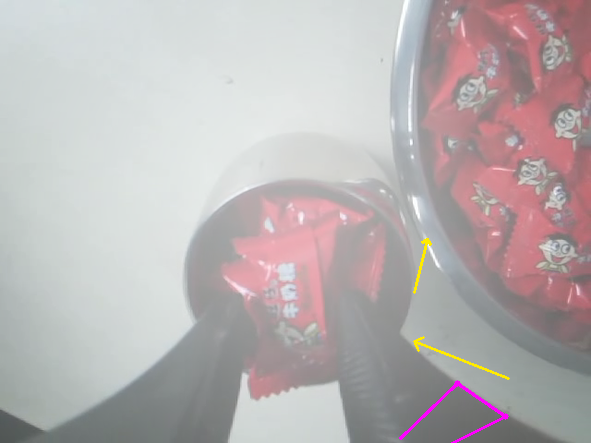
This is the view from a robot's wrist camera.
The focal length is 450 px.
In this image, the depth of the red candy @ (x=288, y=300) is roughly 4.7 in.
